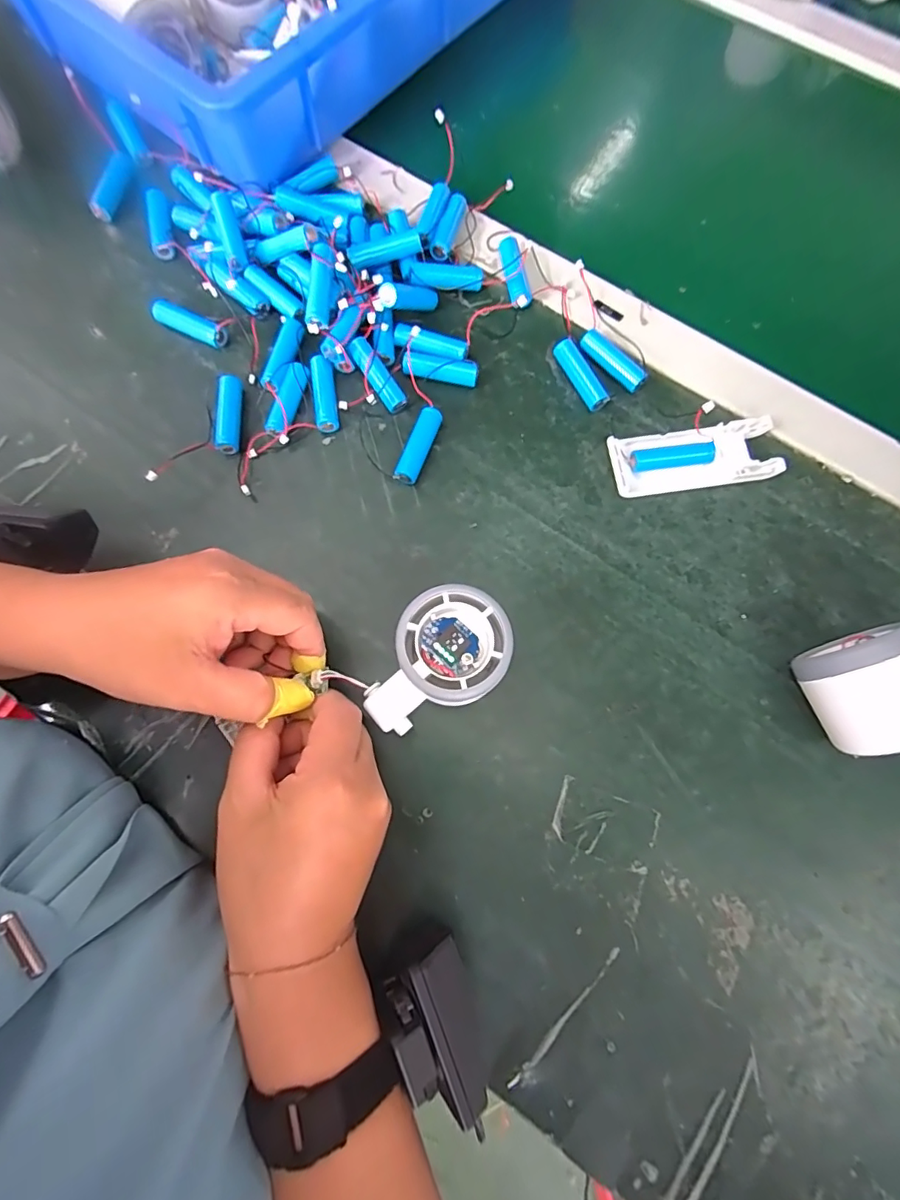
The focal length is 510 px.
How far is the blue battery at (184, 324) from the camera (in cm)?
35.5
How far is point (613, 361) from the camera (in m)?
0.339
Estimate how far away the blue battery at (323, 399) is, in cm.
33.9
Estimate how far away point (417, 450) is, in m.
0.326
